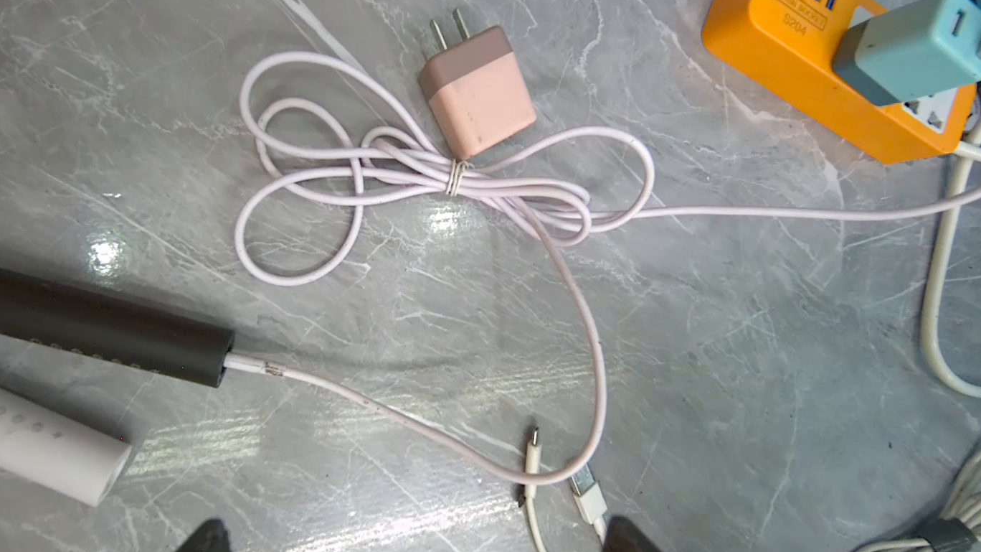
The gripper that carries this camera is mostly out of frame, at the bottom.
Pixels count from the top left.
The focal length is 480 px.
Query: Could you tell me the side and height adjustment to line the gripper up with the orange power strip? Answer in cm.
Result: right 19.1 centimetres, up 8.9 centimetres
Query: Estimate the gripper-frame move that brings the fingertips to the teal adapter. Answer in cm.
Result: right 23.1 centimetres, up 7.0 centimetres, forward 18.5 centimetres
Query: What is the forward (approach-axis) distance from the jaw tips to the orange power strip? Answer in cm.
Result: about 22.0 centimetres
